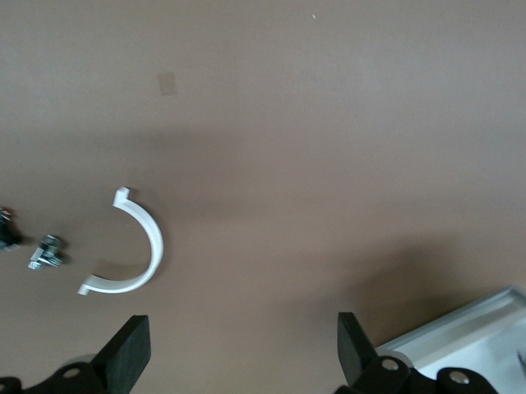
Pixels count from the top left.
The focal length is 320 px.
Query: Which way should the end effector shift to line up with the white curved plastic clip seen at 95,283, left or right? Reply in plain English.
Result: Left.
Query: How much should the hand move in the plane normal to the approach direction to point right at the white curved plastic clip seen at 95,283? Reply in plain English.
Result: Shift 10.5 inches left and 4.1 inches down.
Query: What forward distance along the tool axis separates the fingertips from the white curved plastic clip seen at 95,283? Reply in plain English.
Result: Something like 13.5 inches.
